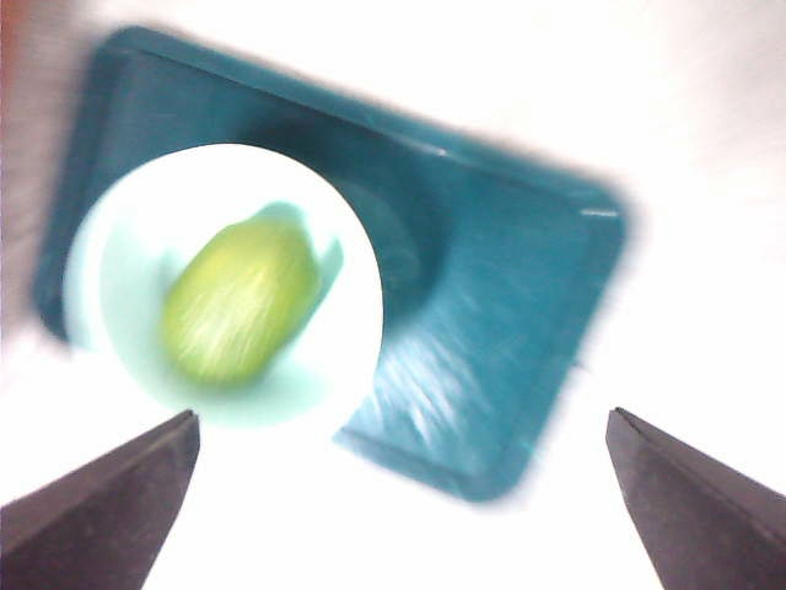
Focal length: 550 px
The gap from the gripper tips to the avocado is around 11.2 cm.
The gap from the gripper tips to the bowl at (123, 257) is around 15.9 cm.
